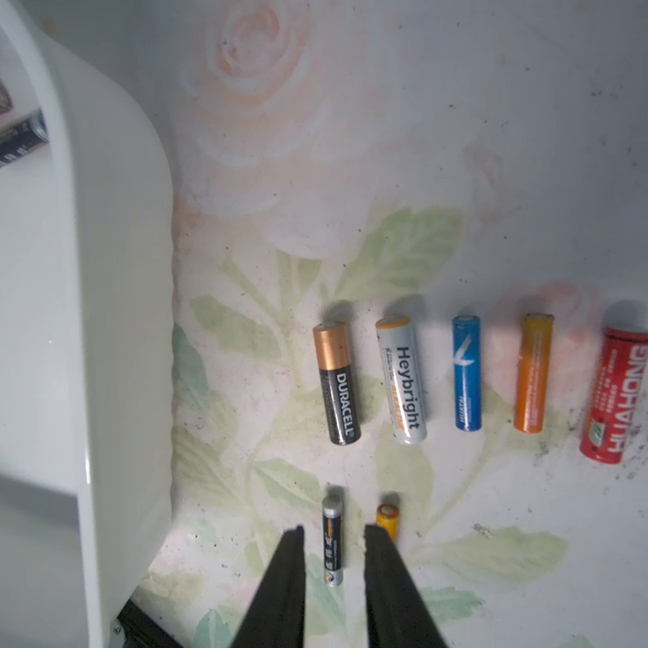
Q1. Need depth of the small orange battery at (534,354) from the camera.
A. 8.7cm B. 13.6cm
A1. B

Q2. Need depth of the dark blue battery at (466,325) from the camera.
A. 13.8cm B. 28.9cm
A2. A

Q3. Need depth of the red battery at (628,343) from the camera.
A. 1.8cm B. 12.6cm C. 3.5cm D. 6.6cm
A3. B

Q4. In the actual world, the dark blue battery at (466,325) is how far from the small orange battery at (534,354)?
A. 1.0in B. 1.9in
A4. A

